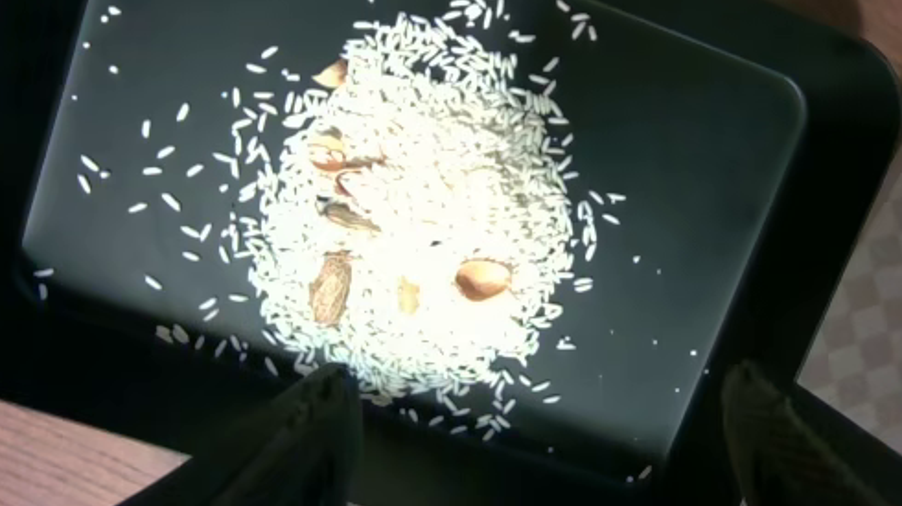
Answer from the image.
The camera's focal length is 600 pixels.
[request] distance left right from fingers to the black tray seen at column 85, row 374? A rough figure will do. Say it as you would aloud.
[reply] left one hundred forty-eight millimetres
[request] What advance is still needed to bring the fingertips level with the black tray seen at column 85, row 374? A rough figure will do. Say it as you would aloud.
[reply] seventy-five millimetres
